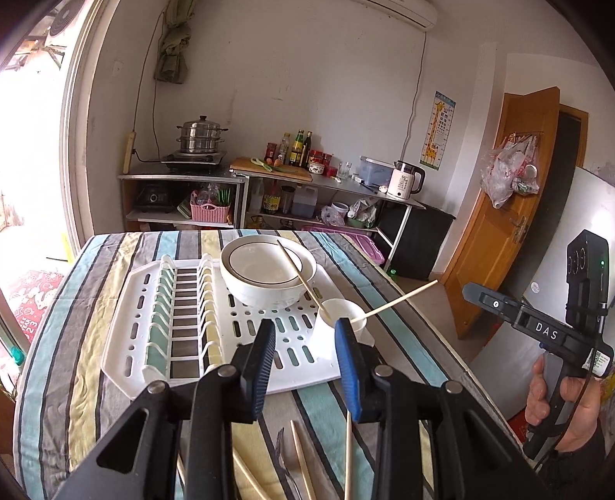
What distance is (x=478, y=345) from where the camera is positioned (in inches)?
53.49

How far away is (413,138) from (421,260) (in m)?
1.052

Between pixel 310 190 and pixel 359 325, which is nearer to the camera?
pixel 359 325

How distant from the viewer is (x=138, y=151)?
107.0cm

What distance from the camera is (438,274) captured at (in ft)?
6.803

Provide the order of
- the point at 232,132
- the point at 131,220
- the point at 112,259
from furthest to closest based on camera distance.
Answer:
the point at 232,132 > the point at 131,220 > the point at 112,259

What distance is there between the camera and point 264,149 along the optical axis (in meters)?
1.498

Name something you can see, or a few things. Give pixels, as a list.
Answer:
- striped cloth (75, 404)

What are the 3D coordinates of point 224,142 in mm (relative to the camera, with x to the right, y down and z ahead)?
(-555, -730, 1421)

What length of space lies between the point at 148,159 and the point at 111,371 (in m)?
1.516

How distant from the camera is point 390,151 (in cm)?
164.5

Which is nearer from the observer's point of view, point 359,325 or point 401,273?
point 359,325

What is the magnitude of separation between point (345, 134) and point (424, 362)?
157.0 centimetres

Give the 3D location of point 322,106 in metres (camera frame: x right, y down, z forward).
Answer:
(0.105, -0.986, 1.426)

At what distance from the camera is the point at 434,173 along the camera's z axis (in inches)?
70.75

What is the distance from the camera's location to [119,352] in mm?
219

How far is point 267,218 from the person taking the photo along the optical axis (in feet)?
5.389

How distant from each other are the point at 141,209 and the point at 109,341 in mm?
1248
